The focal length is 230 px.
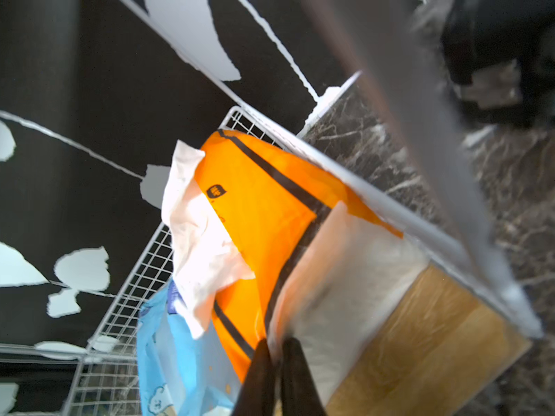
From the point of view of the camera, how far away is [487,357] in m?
0.086

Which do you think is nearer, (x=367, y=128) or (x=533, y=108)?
(x=533, y=108)

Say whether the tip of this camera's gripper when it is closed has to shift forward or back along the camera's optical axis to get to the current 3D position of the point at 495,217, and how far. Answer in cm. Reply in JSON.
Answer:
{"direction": "forward", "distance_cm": 1.8}

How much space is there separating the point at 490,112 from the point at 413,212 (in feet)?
0.185

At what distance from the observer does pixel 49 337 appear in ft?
1.398

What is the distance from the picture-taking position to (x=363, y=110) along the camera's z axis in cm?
20.3

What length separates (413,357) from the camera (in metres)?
0.101

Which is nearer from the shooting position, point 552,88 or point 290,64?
point 552,88

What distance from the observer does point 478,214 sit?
0.117 m

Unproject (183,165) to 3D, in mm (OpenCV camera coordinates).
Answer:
(-60, -25, 148)

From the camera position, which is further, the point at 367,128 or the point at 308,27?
the point at 308,27

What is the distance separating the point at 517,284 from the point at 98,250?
419mm

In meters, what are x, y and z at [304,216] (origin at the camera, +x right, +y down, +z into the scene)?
(0.012, 0.004, 0.101)

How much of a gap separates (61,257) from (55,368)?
1.178ft

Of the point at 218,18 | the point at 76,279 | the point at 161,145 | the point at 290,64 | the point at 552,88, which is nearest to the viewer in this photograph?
the point at 552,88

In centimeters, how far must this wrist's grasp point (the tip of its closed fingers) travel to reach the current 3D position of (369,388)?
5.2

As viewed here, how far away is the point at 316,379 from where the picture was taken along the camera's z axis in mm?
110

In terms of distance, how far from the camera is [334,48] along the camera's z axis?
0.779 feet

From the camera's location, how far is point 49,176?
0.253m

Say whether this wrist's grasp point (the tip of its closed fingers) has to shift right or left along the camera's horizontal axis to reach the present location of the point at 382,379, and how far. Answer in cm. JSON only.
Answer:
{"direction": "right", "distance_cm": 4.8}

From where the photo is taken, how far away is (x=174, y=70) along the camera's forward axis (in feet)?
0.724

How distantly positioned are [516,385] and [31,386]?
76.3 cm

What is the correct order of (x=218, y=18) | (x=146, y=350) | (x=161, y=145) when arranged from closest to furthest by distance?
(x=146, y=350) < (x=218, y=18) < (x=161, y=145)

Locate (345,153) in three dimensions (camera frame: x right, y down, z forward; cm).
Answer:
(5.7, -4.2, 19.9)

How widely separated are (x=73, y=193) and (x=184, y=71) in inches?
7.46

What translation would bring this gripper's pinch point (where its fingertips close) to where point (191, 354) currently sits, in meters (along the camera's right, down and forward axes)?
(-0.054, 0.034, 0.052)

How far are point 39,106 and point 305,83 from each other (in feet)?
0.834
